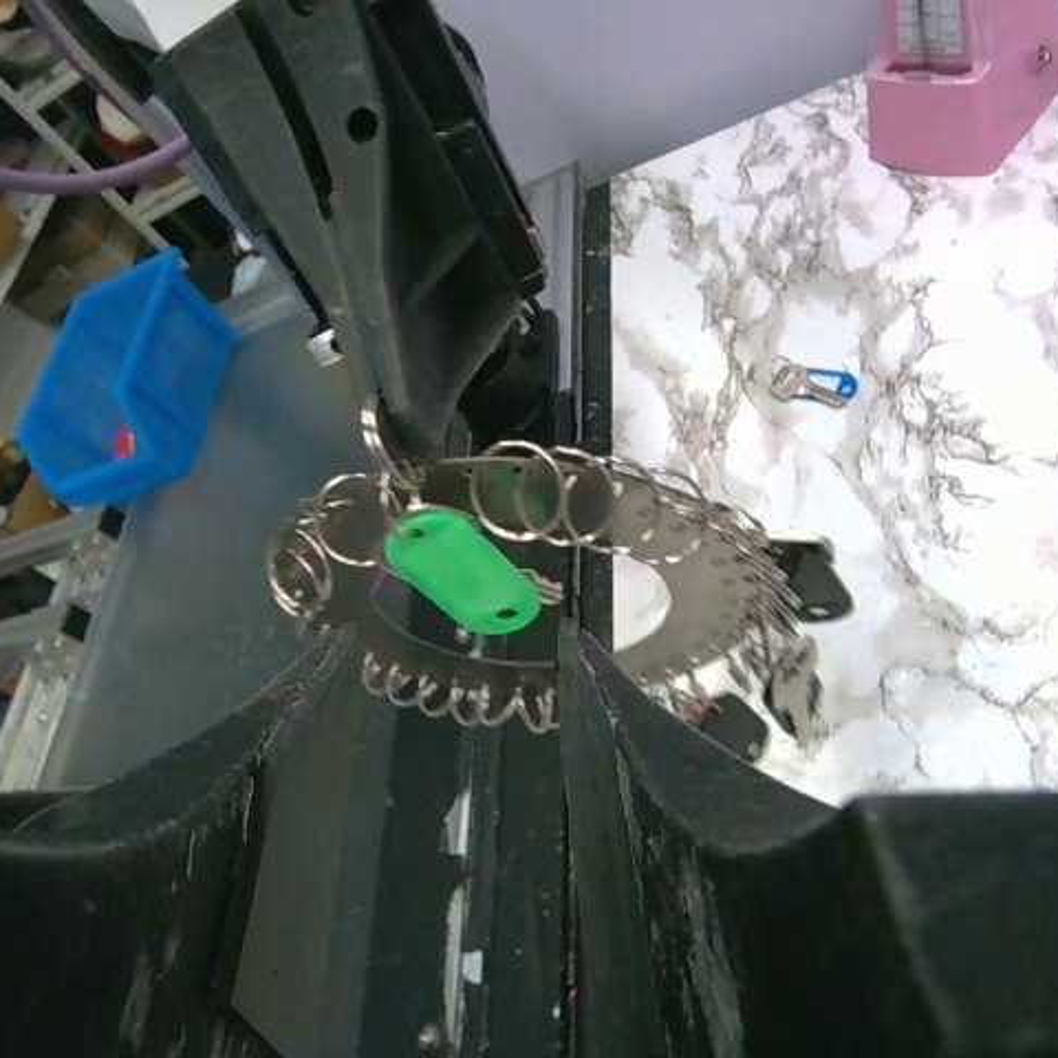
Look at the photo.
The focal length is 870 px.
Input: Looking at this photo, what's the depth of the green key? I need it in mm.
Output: about 190mm
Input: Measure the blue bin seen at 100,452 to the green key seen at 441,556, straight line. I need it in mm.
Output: about 850mm
